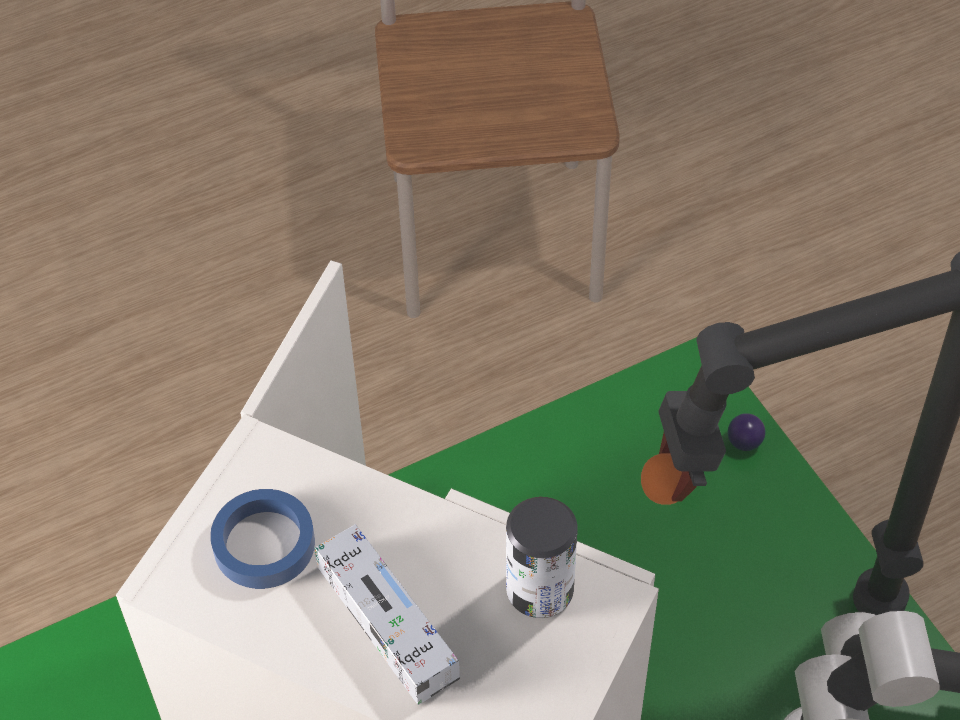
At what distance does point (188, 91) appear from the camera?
4.000 m

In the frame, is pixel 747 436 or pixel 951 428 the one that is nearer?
pixel 951 428

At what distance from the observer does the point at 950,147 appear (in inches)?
152.02

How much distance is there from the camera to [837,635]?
2293mm

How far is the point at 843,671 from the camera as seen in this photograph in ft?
7.144

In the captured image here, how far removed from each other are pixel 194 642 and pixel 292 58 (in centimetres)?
257.0

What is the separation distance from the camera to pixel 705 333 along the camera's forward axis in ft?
6.583

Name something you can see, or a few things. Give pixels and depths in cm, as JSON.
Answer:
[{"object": "can", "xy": [540, 556], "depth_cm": 158.7}]

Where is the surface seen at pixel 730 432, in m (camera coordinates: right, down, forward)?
(0.377, 0.109, 2.619)

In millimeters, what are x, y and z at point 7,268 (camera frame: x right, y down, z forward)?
(-1002, -194, 3686)

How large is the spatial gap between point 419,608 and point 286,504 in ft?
0.564

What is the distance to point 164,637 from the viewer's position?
171.9 cm

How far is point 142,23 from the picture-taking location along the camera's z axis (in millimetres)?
4140

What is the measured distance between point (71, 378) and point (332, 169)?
75.6cm

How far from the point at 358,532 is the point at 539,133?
1692 mm

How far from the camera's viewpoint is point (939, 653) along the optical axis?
2281 millimetres

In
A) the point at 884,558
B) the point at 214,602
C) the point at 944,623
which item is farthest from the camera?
the point at 944,623

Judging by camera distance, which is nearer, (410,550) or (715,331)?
(410,550)
